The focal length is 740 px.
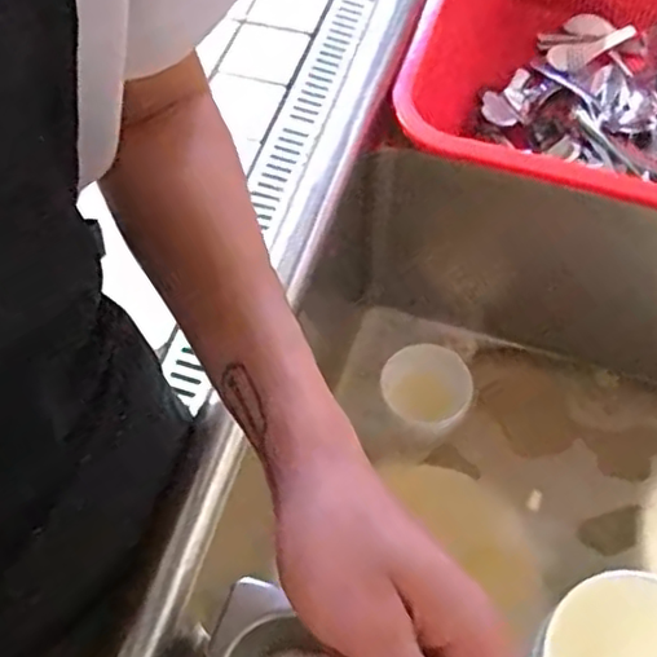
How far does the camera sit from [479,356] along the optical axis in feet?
2.910

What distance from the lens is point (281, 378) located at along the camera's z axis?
1.068 feet

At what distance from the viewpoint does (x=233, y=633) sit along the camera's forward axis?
1.411 feet

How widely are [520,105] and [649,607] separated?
1.892 ft

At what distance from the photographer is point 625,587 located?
73.4 centimetres

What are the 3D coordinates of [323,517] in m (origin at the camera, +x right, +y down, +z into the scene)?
(-0.002, 0.075, 0.289)

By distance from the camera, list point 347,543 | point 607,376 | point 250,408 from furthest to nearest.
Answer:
point 607,376 > point 250,408 > point 347,543

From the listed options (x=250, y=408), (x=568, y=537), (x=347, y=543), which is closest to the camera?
(x=347, y=543)

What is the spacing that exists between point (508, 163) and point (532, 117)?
0.276 m

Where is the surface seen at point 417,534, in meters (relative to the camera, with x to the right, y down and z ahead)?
(0.035, 0.081, 0.286)

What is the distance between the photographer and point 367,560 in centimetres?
27.7

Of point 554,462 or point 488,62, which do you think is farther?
point 488,62

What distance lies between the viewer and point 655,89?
0.898 meters

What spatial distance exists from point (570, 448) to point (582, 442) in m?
0.015

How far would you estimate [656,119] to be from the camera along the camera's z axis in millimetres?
872

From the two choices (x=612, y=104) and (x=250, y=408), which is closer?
(x=250, y=408)

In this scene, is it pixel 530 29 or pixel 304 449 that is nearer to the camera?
pixel 304 449

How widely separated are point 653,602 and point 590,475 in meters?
0.156

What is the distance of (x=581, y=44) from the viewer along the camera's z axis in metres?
0.951

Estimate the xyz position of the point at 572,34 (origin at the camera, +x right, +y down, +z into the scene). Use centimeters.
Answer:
(31.8, -38.3, 96.7)

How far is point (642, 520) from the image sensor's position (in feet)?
2.660

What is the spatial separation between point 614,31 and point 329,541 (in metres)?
0.907

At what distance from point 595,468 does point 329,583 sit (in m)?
0.645
